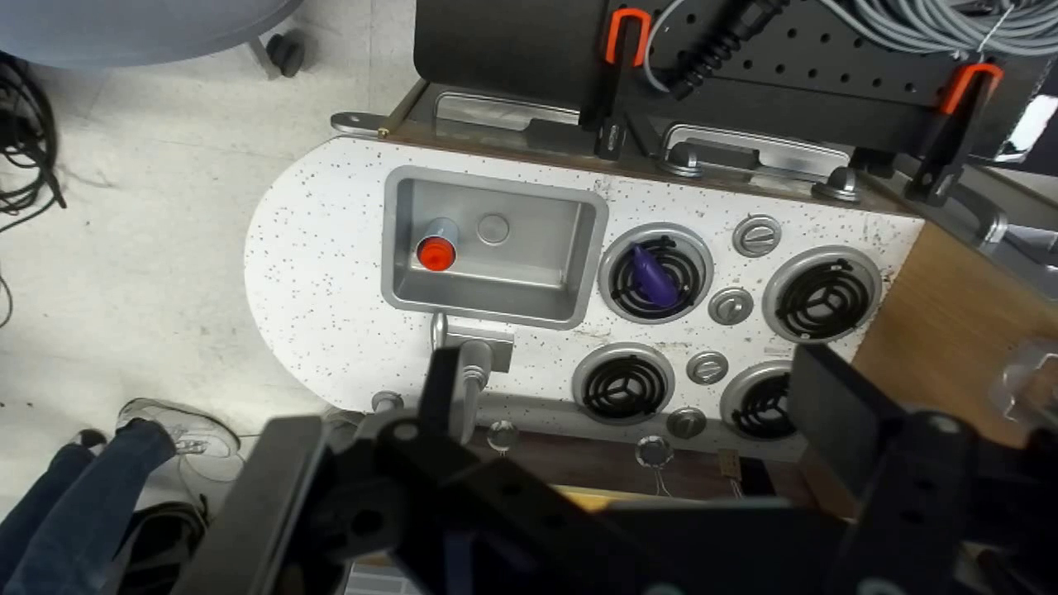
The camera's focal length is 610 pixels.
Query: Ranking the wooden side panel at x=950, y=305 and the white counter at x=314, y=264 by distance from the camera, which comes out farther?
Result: The white counter.
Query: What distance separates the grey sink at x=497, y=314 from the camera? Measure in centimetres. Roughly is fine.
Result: Around 75 centimetres.
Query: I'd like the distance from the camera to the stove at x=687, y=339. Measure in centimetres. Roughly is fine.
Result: Around 78 centimetres.
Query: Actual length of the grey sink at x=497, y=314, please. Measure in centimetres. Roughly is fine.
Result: Around 25 centimetres.
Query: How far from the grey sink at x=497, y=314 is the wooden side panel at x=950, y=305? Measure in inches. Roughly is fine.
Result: Around 19 inches.
